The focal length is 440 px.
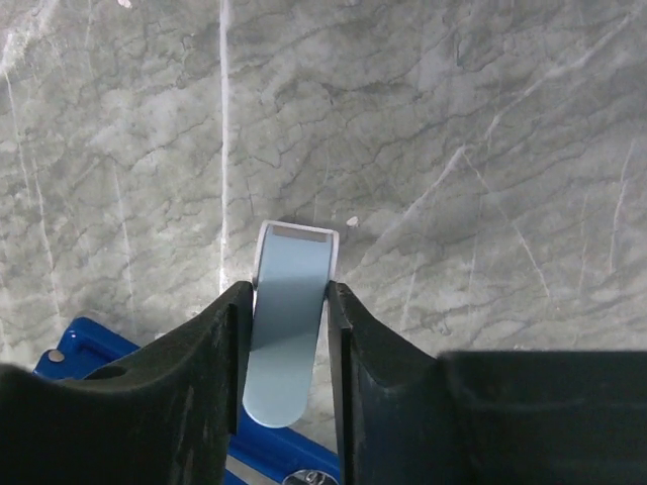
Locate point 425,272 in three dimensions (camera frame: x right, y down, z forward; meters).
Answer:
(0.039, 0.012, 0.171)

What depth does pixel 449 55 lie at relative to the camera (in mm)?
143

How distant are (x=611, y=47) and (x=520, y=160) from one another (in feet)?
0.139

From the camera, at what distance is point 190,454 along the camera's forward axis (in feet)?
0.263

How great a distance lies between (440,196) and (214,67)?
0.299ft

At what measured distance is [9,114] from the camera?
0.515 ft

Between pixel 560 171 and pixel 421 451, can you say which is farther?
pixel 560 171

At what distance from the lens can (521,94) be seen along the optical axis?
0.481 feet

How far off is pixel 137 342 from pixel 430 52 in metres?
0.164

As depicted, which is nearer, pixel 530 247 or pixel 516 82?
pixel 516 82

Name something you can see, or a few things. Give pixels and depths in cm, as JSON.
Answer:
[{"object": "pale-blue block", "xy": [295, 258], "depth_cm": 14.0}]

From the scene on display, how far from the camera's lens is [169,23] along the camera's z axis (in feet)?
0.471

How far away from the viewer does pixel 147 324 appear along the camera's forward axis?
0.187 meters

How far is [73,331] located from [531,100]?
7.80 inches

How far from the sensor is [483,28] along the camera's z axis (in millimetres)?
140

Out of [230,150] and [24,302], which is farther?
[24,302]

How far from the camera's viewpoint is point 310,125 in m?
0.153

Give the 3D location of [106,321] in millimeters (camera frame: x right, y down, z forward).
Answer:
(-95, 35, 187)
